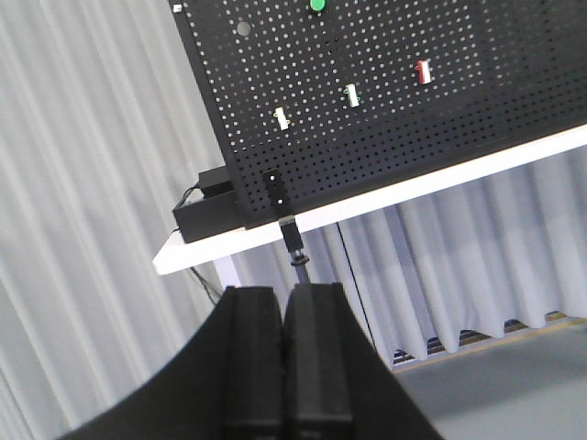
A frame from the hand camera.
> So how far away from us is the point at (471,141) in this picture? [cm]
Its depth is about 79.6 cm.
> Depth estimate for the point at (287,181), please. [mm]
801 mm or so.
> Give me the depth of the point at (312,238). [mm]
I'd say 1513 mm.
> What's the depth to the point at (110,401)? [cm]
159.8 cm or so.
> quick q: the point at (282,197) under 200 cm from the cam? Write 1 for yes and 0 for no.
1
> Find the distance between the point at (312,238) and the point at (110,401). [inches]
36.0 in or so.
